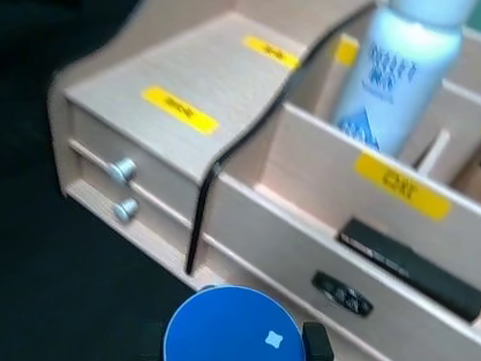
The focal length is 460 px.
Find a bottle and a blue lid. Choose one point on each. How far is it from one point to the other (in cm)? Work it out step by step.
Bottle: pixel (411, 47), depth ≈ 20.0 cm
Blue lid: pixel (233, 350), depth ≈ 14.8 cm
Difference across the image ≈ 14.2 cm
Depth difference = 20.0 - 14.8 = 5.2 cm
Total distance = √(difference across the image² + depth difference²) = √(14.2² + 5.2²) = 15.1 cm
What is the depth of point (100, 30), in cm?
47.9
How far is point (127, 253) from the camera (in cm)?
29.0
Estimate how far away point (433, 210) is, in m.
0.223
